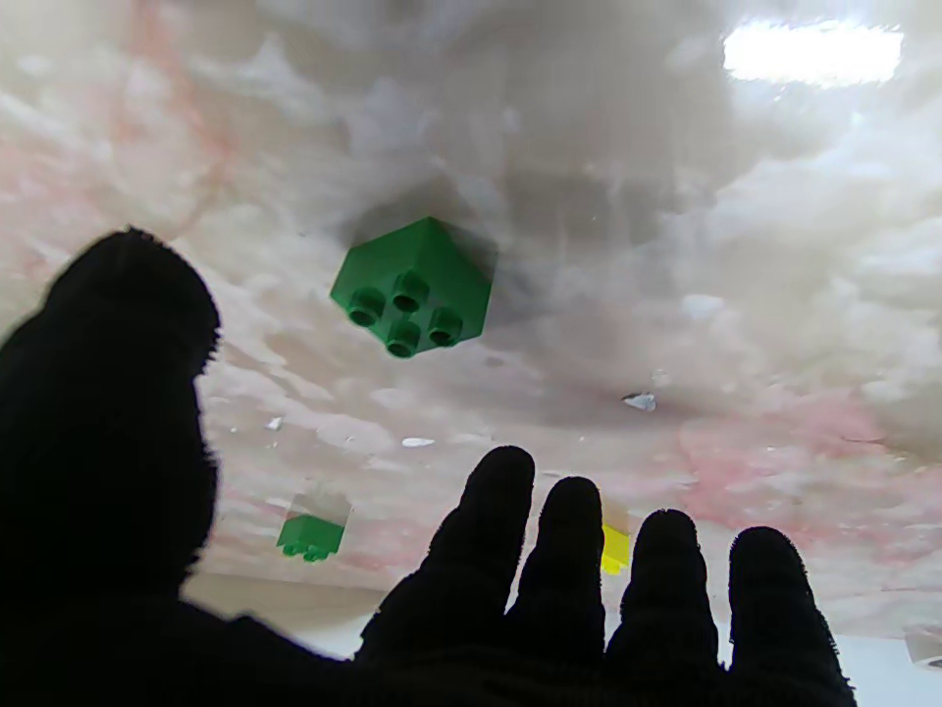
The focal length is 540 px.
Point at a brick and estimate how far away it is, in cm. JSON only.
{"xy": [413, 287], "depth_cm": 14.0}
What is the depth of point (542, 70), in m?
0.113
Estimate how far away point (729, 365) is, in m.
0.190
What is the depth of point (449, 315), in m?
0.151
